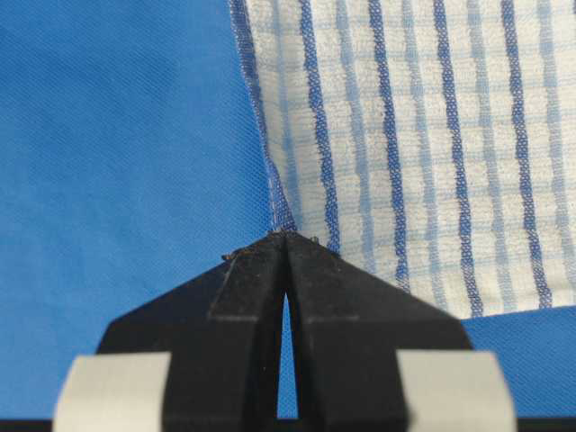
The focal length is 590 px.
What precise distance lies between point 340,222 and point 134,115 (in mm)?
94

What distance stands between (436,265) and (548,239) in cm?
4.4

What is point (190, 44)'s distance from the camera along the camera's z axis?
23.2cm

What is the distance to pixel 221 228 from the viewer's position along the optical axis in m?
0.234

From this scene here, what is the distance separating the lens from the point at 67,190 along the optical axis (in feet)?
0.782

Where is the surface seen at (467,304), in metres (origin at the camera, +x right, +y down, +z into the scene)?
(0.070, 0.030, 0.222)

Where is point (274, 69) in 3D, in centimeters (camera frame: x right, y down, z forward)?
(-0.3, -5.6, 21.2)

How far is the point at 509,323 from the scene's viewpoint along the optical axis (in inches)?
8.81

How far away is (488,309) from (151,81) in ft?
0.521

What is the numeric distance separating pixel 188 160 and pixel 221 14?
5.9cm

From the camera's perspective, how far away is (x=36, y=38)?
0.773ft

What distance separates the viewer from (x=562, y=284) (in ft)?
0.727

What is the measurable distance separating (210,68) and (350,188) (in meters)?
0.074

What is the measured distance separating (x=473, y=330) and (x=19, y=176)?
19.2cm

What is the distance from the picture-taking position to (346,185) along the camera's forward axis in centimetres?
21.6

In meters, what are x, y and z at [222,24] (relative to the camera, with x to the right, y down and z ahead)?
(-0.024, -0.079, 0.230)

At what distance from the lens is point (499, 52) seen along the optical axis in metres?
0.214

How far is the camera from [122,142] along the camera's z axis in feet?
0.774
